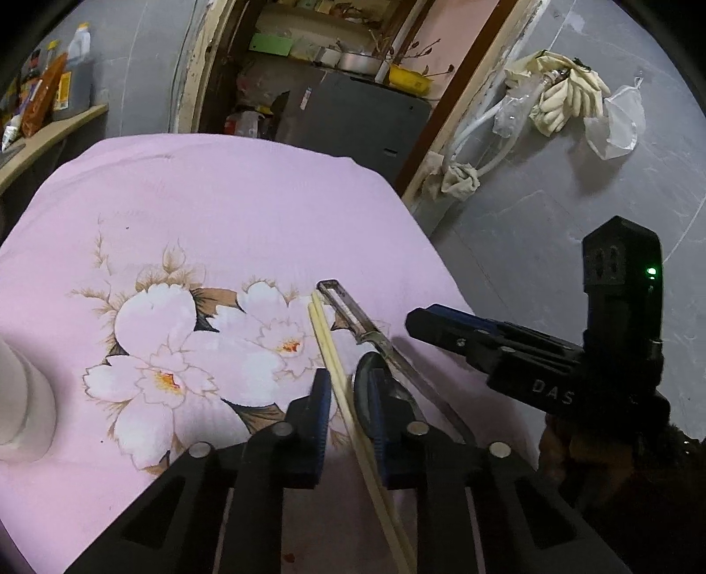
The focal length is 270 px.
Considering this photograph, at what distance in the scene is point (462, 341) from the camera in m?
0.14

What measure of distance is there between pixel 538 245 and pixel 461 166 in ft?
0.95

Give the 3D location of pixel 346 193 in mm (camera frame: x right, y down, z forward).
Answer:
(-3, -135, 301)

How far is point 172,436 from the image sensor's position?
9.3 centimetres

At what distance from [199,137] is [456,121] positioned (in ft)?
2.25

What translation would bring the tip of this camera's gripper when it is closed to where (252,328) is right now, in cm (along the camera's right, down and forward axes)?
(-5.4, -2.3, 1.7)

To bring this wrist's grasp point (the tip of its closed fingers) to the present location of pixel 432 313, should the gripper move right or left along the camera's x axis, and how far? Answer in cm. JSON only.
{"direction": "right", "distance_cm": 5.0}

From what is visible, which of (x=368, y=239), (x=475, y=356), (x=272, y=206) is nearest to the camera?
(x=475, y=356)

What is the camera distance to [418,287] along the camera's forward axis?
24.1 cm

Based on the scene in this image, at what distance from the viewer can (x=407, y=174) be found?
0.81 meters

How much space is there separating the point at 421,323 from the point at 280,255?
0.11 metres

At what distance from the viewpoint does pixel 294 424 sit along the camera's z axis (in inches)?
3.14

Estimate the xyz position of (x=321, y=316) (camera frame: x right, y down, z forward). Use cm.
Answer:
(-1.7, 0.6, 17.3)

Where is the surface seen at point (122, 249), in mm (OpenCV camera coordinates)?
(-157, -40, 137)

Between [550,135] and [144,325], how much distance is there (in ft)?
2.72

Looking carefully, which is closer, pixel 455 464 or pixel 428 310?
pixel 455 464

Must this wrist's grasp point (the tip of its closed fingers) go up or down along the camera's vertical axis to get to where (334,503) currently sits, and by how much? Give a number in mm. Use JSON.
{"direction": "down", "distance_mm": 55}

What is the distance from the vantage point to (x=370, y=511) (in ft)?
0.34

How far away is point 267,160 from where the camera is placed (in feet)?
0.91

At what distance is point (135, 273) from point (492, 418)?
27.1 centimetres

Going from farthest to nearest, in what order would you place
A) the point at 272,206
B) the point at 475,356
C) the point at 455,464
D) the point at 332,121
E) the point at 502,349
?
1. the point at 332,121
2. the point at 272,206
3. the point at 475,356
4. the point at 502,349
5. the point at 455,464

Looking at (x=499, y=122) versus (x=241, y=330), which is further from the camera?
(x=499, y=122)

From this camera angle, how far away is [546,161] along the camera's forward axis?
0.48 m

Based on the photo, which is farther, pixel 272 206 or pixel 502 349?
pixel 272 206

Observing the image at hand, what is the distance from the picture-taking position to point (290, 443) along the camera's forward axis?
7.3 cm

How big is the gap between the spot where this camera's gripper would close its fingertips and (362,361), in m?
0.01

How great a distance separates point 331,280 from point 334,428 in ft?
0.35
